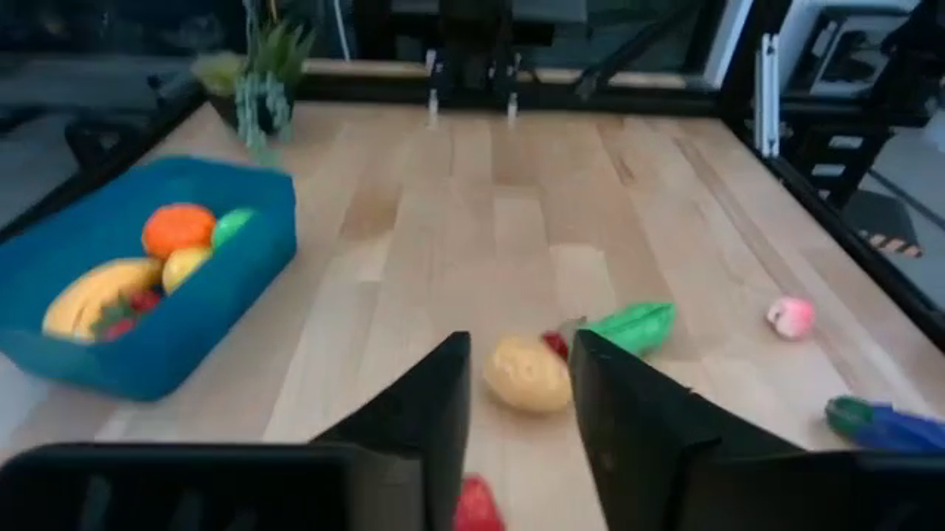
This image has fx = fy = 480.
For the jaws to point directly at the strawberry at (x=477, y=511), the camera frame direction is down.
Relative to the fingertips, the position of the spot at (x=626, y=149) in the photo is higher.
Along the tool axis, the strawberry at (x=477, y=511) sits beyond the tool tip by 0.075 meters.
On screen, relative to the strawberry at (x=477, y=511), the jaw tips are higher.
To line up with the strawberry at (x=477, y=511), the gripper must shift left.
